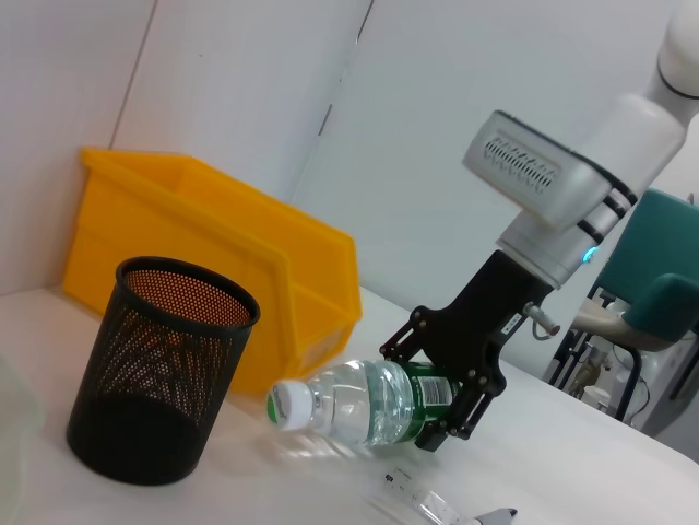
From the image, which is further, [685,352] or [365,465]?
[685,352]

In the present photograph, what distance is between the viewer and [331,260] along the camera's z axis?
574mm

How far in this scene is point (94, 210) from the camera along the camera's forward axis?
50.9 cm

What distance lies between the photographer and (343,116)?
2.917 feet

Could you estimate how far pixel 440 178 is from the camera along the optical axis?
2.808 feet

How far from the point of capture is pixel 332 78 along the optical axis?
85.8 centimetres

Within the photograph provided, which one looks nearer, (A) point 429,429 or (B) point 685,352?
(A) point 429,429

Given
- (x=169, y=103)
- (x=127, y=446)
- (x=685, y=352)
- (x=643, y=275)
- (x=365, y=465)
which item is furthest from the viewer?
(x=685, y=352)

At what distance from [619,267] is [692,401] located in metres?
0.558

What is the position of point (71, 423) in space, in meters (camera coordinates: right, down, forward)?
(-0.151, 0.089, 0.375)

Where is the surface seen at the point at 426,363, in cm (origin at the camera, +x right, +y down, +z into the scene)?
(6.3, 7.4, 49.8)

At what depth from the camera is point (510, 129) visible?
0.442 m

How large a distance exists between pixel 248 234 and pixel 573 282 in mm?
504

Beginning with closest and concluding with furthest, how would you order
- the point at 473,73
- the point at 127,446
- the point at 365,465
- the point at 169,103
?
1. the point at 127,446
2. the point at 365,465
3. the point at 169,103
4. the point at 473,73

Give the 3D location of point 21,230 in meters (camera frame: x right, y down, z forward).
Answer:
(-0.232, -0.025, 0.486)

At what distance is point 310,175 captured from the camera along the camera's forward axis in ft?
3.007

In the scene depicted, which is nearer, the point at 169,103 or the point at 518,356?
the point at 169,103

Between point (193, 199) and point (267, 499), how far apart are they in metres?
0.308

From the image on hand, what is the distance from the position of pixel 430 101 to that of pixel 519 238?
1.395 feet

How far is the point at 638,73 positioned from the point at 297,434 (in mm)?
577

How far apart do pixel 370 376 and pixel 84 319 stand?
227 millimetres

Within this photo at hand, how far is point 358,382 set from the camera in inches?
17.48

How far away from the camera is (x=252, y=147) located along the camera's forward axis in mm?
751
